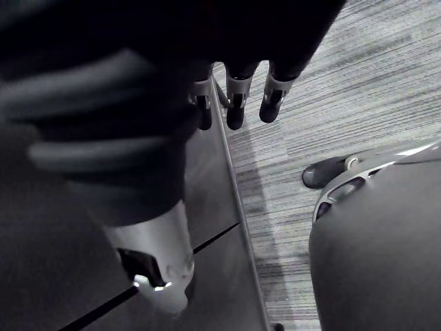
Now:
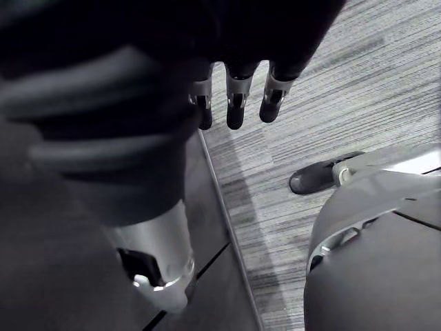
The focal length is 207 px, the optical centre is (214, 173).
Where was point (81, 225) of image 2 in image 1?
hidden
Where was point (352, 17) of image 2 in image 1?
[379, 13]
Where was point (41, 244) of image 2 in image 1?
hidden
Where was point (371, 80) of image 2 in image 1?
[394, 77]
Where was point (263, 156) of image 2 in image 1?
[278, 148]
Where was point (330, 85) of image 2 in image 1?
[352, 80]
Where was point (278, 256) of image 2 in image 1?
[285, 248]
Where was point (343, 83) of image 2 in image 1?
[366, 78]
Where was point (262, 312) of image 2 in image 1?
[265, 300]
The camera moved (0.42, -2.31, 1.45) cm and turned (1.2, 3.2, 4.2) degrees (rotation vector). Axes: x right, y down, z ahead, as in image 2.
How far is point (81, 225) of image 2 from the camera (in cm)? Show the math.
Match in image 1: hidden, so can't triangulate
Depth: about 12.6 cm
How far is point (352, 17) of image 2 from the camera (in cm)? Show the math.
Match in image 1: (379, 13)
Lens distortion: too large to triangulate
Depth: about 54.3 cm
